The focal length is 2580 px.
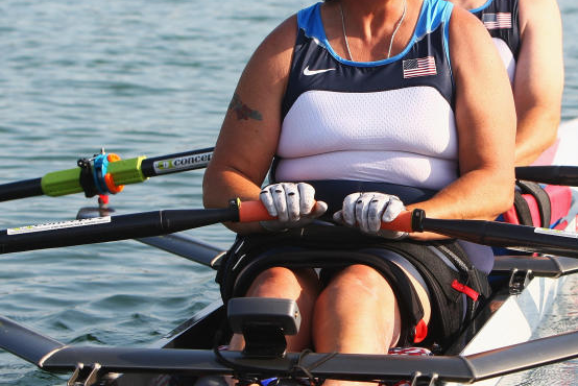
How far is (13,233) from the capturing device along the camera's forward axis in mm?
8486

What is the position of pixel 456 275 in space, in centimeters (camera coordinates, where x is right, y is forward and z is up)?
(53, 819, -26)

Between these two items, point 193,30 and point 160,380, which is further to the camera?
point 193,30

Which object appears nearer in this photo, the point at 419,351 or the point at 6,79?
the point at 419,351

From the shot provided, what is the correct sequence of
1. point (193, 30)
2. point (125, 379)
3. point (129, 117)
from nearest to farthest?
1. point (125, 379)
2. point (129, 117)
3. point (193, 30)

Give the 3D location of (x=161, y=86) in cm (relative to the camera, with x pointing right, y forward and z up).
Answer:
(-117, 2360, 98)

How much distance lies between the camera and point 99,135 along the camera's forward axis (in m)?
19.8

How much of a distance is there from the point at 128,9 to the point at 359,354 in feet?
81.8

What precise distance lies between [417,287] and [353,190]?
1.54 feet

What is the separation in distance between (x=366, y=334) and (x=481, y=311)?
6.39 feet

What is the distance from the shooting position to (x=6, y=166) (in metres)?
17.6

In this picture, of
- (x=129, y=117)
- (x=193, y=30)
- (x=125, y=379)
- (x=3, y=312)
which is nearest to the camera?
(x=125, y=379)

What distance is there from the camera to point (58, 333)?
37.9ft

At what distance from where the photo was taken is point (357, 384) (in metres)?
7.25

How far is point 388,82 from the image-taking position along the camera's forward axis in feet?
26.7

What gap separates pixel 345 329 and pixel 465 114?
3.80ft

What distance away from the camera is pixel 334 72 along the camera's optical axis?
8.22 metres

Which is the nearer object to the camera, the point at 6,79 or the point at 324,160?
the point at 324,160

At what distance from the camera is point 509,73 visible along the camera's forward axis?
1138cm

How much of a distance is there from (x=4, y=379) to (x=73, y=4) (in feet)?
72.4

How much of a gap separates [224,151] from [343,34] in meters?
0.54

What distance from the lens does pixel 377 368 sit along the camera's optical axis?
6.89 meters

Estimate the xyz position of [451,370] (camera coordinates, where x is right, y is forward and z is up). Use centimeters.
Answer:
(44, 705, -49)
